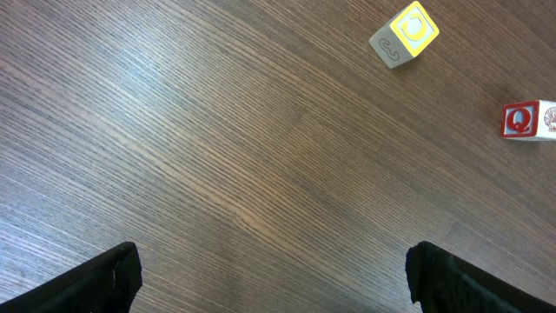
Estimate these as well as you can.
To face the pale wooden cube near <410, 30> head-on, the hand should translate 3.7 inches to the right and 2.6 inches up.
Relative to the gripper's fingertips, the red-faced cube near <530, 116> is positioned 8.1 inches to the right, 0.1 inches up and 5.9 inches forward.
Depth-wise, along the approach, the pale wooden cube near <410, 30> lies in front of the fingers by 5.8 inches.
